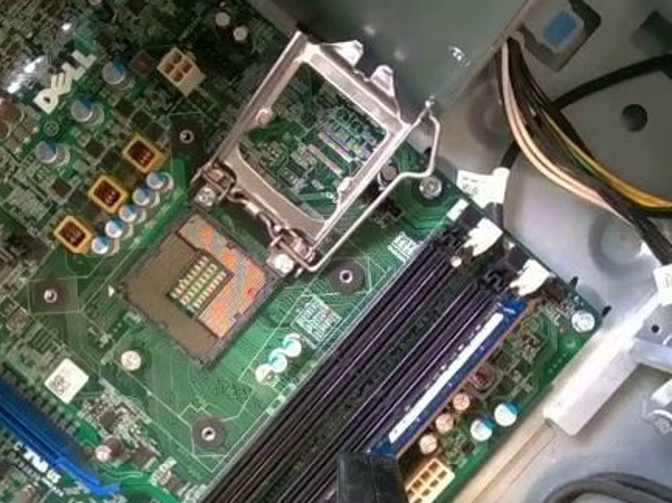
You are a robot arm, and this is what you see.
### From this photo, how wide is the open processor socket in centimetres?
Around 4.1 centimetres.

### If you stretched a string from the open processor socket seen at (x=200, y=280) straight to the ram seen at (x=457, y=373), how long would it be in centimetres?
Around 9.4 centimetres.

